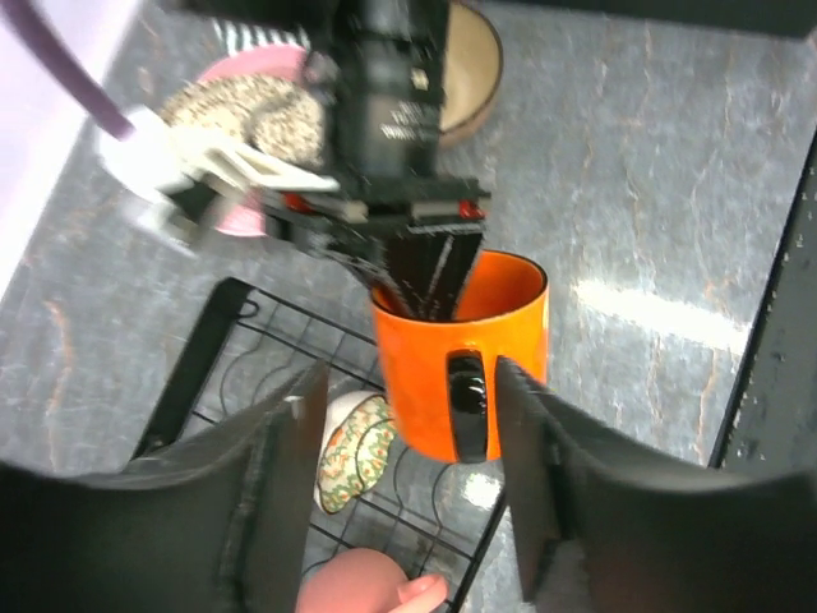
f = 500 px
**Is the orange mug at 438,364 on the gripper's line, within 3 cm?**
No.

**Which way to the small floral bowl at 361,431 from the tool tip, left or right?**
Left.

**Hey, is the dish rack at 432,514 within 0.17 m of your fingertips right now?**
No.

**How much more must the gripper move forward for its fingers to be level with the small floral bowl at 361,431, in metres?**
0.11 m.

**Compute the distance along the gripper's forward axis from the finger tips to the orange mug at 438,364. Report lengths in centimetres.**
4 cm.

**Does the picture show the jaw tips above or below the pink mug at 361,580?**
Above.

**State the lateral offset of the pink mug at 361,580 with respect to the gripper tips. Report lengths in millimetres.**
Left: 36 mm.

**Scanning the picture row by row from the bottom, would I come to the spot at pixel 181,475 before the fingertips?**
Yes.

